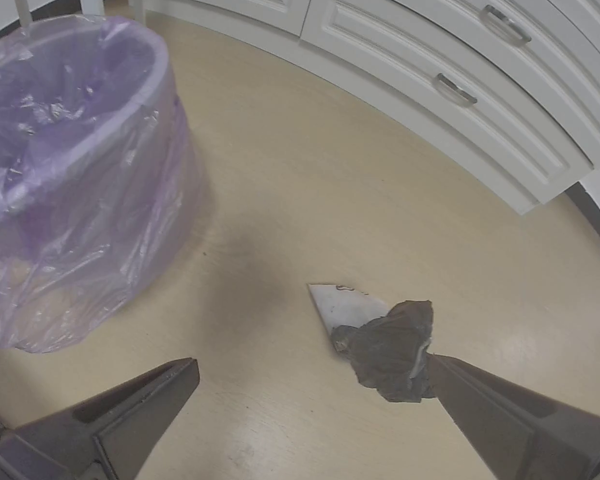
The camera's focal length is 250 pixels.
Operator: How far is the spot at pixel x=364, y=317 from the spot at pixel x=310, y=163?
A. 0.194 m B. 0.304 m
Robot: B.
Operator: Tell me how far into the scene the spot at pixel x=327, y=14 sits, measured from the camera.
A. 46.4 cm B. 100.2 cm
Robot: A.
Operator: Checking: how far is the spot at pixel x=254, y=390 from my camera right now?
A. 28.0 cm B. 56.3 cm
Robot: A.
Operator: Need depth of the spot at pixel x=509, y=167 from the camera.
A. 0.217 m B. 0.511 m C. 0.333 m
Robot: B.
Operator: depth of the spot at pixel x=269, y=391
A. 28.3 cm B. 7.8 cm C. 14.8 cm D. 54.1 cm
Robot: A.
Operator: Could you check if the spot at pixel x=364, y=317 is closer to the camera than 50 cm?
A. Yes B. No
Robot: A.
